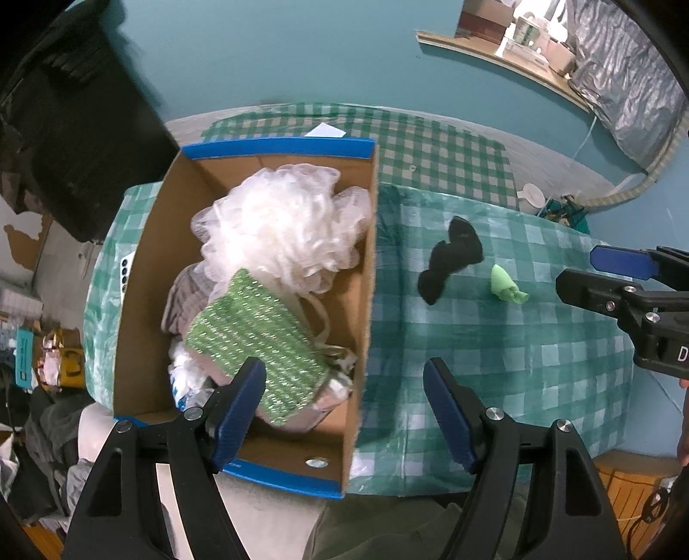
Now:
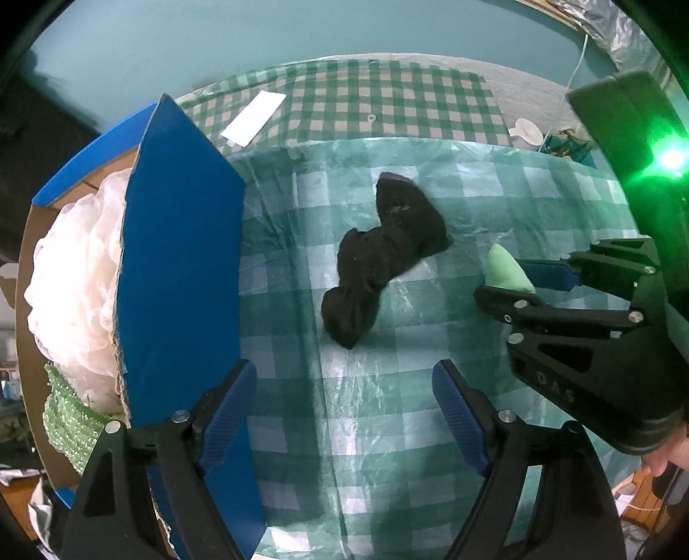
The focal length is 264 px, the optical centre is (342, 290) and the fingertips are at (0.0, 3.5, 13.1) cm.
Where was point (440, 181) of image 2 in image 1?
[477, 225]
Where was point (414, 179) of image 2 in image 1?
[469, 222]
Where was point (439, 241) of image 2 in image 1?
[478, 257]
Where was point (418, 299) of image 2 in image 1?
[464, 286]
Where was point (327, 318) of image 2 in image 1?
[421, 287]
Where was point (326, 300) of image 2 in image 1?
[420, 278]
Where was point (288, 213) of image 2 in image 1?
[398, 226]
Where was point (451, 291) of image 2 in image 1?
[479, 284]
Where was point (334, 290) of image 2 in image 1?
[427, 271]
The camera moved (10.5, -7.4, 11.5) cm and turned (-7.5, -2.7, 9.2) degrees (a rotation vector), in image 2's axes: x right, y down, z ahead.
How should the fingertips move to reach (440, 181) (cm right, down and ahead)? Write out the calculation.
Same point in image 1: (477, 225)
Lens distortion: too large to triangulate
Estimated depth: about 17.8 cm
Right of the camera: about 7.4 cm
Down from the camera: about -8.2 cm
From the fingertips = (right, down, depth) - fingertips = (7.4, -8.2, 17.8) - (0.0, 3.5, 13.1) = (7.4, -11.7, 4.7) cm
Is that point where the fingertips would close? no
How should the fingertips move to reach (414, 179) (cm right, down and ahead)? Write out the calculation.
Same point in image 1: (469, 222)
Lens distortion: too large to triangulate
Estimated depth: about 18.0 cm
Right of the camera: about 5.3 cm
Down from the camera: about -8.2 cm
From the fingertips = (right, down, depth) - fingertips = (5.3, -8.2, 18.0) - (0.0, 3.5, 13.1) = (5.3, -11.7, 4.9) cm
Is that point where the fingertips would close? no
